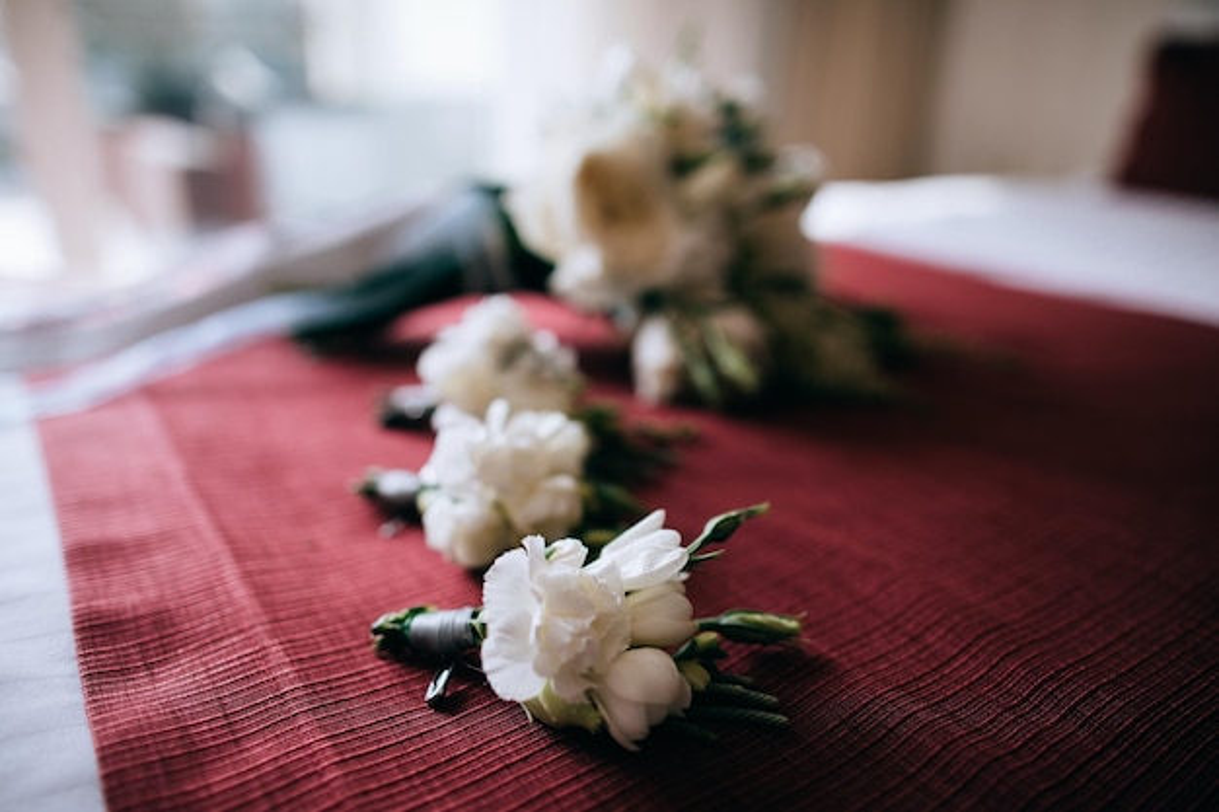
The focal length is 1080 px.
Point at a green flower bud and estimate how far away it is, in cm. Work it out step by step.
Position in the image: (754, 626)
Edge pixels: (700, 624), (801, 627)
Size in pixels = √((801 − 700)² + (627 − 624)²) = 101 px
Actual size ≈ 2.4 cm
Distance = focal length × actual size ÷ size in pixels = 1080 × 2.4 ÷ 101 = 25.7 cm
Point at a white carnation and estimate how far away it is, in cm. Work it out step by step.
Position in the image: (499, 361)
Edge pixels: (423, 351), (579, 374)
Size in pixels = √((579 − 423)² + (374 − 351)²) = 158 px
Actual size ≈ 5.2 cm
Distance = focal length × actual size ÷ size in pixels = 1080 × 5.2 ÷ 158 = 35.5 cm
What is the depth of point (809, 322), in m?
0.46
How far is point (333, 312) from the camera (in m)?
0.47
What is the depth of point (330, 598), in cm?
28.1
